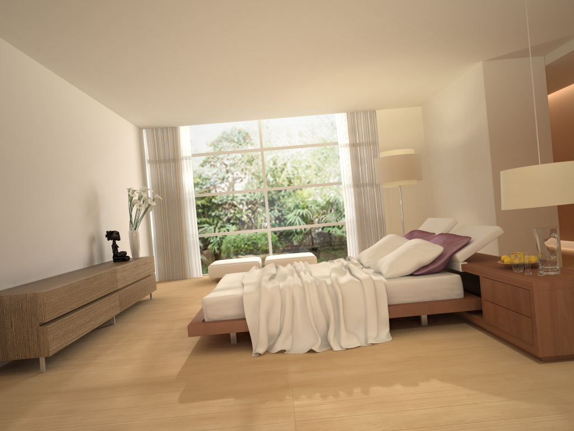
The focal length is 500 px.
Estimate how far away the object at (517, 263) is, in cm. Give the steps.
Edge pixels: (516, 252), (516, 272)
True span ~ 15.3 cm
Span in the image = 272 - 252 = 20 px
Distance = focal length * true span / span in the image = 500 * 15.3 / 20 = 382.5 cm
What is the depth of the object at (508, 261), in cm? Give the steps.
Edge pixels: (498, 261), (537, 261)
True span ~ 30.8 cm
Span in the image = 537 - 498 = 39 px
Distance = focal length * true span / span in the image = 500 * 30.8 / 39 = 394.9 cm
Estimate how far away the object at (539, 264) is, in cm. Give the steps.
Edge pixels: (539, 251), (540, 275)
True span ~ 16.9 cm
Span in the image = sqrt((540 - 539)**2 + (275 - 251)**2) = 24 px
Distance = focal length * true span / span in the image = 500 * 16.9 / 24 = 352.1 cm
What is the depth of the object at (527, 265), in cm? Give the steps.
Edge pixels: (527, 252), (527, 275)
True span ~ 15.9 cm
Span in the image = 275 - 252 = 23 px
Distance = focal length * true span / span in the image = 500 * 15.9 / 23 = 345.7 cm
